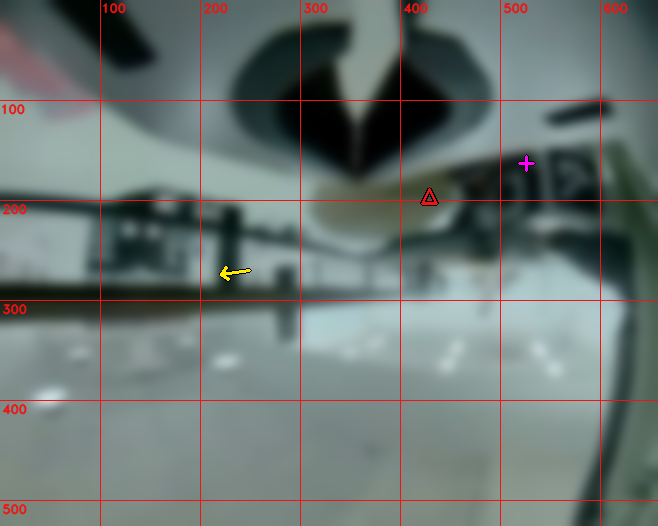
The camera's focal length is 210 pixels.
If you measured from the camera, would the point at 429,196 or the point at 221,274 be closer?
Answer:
the point at 429,196
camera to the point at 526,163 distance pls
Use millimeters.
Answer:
~111 millimeters
